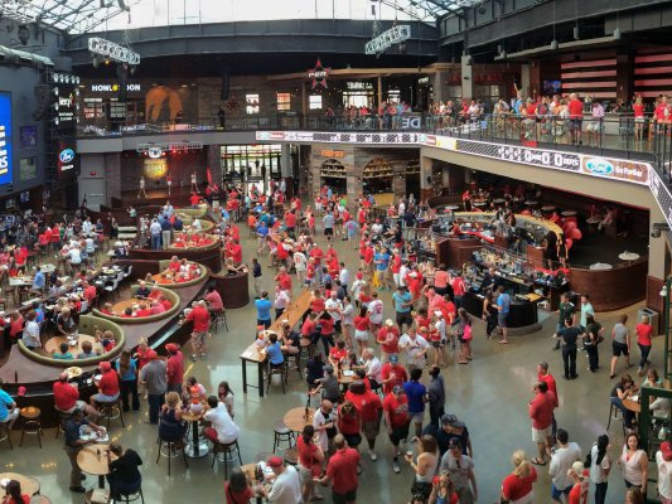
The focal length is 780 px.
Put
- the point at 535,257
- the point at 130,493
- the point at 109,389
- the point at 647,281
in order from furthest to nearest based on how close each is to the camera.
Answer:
the point at 535,257
the point at 647,281
the point at 109,389
the point at 130,493

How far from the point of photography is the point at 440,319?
1532 centimetres

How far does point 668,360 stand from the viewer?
1319 cm

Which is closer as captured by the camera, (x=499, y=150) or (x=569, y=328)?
(x=569, y=328)

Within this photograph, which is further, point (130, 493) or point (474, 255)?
point (474, 255)

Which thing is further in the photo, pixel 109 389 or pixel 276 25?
pixel 276 25

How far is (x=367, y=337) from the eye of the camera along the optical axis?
15.8 meters

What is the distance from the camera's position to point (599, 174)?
17780 mm

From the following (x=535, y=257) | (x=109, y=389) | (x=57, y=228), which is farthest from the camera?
(x=57, y=228)

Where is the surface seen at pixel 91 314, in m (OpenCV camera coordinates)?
(-5.69, 1.45, 17.98)

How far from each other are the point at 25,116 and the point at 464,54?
19.5m

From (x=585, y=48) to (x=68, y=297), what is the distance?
20789 mm

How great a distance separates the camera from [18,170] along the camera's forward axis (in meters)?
29.7

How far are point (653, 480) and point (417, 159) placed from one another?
27.6 metres

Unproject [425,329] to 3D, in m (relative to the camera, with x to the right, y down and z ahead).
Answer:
(1.72, 1.50, 15.11)

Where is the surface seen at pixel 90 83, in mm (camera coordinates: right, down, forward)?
(-13370, -9154, 42056)

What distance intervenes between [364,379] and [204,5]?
29265mm

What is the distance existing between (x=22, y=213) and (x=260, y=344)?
828 inches

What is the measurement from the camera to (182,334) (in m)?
17.1

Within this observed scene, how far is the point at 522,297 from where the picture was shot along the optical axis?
708 inches

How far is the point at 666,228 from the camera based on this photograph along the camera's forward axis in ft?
45.2

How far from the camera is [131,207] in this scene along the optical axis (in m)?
34.6

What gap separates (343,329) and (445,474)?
8.11 meters
